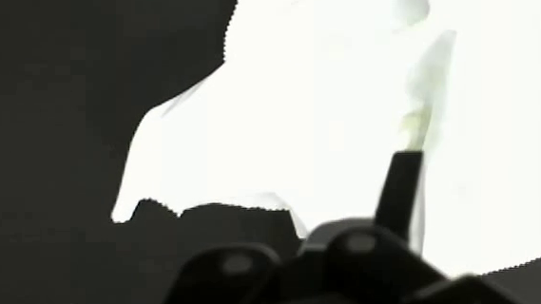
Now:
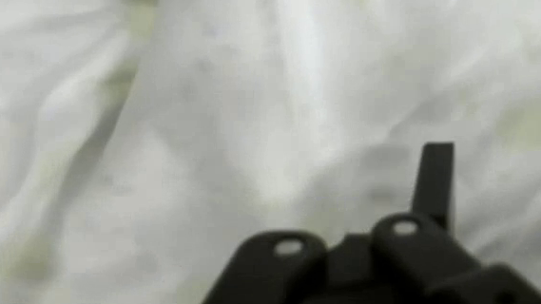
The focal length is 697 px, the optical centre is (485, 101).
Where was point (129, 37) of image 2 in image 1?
[407, 131]
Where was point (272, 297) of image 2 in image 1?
on the gripper
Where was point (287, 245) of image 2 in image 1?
on the gripper
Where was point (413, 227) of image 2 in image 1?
on the gripper
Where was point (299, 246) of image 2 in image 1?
on the gripper
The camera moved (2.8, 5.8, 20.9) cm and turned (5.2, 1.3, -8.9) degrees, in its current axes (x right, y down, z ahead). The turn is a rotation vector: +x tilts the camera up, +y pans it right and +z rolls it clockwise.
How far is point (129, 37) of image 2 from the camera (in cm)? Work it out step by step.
Match in image 1: (407, 131)
Lens distortion: small
Without the rotation = (407, 131) rotated by (-5.2, -1.3, 8.9) degrees = (382, 181)
Shift in x = 382 − 129 = 253 px
Pixels from centre = 382 − 485 = -103 px
Depth = (focal length × move right − pixels from centre × move ahead) / shift = (697 × 2.8 − (-103) × 20.9) / 253 = (1951.6 − (-2152.7)) / 253 = 4104.3 / 253 = 16.2 cm
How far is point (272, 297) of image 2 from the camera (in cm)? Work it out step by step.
Match in image 1: it moves with the camera, so can't triangulate
Depth ≈ 9.8 cm
